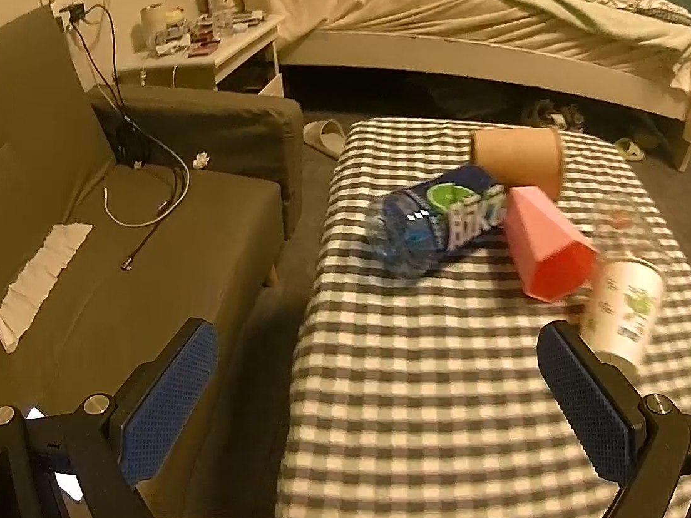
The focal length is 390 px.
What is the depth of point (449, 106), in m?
1.658
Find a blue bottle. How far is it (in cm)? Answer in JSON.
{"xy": [434, 223], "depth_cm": 28.9}
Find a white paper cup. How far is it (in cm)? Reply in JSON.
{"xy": [624, 310], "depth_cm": 22.8}
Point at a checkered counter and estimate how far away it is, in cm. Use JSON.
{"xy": [424, 410], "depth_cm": 23.7}
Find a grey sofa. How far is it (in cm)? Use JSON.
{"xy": [49, 223], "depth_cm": 60.8}
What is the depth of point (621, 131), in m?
1.527
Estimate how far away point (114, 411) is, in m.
0.060
